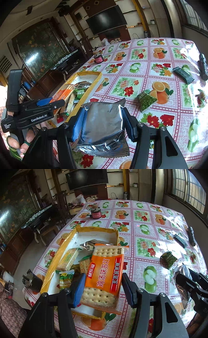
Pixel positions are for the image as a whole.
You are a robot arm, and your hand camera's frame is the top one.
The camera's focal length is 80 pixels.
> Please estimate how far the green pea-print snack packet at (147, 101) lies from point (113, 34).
I get 259 centimetres.
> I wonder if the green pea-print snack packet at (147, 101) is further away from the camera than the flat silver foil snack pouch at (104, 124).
Yes.
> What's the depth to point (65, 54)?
The camera is 296 centimetres from point (65, 54).
